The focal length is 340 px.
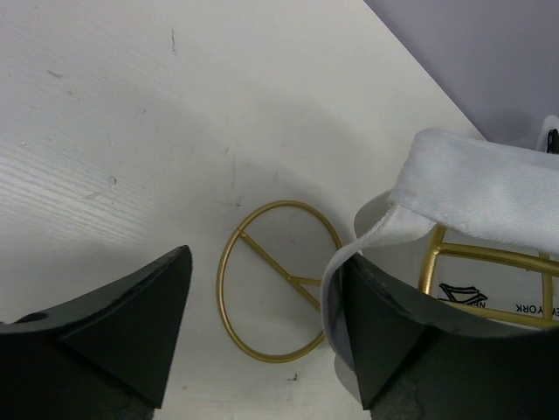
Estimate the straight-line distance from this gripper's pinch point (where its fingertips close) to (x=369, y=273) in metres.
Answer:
0.05

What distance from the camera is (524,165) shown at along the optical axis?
0.12 metres

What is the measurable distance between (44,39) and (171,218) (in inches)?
5.36

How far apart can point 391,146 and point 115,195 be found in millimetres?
316

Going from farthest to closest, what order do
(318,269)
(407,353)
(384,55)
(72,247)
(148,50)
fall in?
(384,55), (318,269), (148,50), (72,247), (407,353)

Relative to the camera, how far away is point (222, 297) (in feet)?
0.90

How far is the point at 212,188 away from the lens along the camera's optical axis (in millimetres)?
273

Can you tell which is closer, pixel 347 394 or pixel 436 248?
pixel 436 248

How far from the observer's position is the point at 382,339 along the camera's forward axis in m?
0.09

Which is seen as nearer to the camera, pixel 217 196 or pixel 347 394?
pixel 217 196

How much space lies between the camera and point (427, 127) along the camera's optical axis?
18.37 inches

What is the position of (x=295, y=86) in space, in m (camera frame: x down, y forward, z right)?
(-0.122, 0.328, 0.017)

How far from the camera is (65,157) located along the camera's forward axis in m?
0.21

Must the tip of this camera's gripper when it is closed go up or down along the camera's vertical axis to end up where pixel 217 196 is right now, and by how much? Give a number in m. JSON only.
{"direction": "up", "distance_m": 0.031}

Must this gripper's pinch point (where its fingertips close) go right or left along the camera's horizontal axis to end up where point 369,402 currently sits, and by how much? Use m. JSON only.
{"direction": "right", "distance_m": 0.032}

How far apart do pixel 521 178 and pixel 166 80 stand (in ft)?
0.76

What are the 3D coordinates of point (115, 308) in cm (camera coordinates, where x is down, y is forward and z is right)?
(2.3, 8.2, -3.9)

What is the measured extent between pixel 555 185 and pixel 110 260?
0.784ft

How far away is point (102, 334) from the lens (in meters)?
0.07

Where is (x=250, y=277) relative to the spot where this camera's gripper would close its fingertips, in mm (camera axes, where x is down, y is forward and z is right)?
(37, 142, -18)

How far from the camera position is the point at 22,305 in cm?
19.9

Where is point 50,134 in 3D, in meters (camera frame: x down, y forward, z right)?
(-0.049, 0.210, -0.141)

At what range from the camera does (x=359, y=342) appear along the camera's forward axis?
0.11 meters

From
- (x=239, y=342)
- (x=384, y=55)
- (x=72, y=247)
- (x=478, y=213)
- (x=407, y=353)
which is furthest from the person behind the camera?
(x=384, y=55)

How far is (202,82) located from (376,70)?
0.23m

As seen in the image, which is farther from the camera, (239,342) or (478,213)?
(239,342)

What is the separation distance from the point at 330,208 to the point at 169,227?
6.52 inches
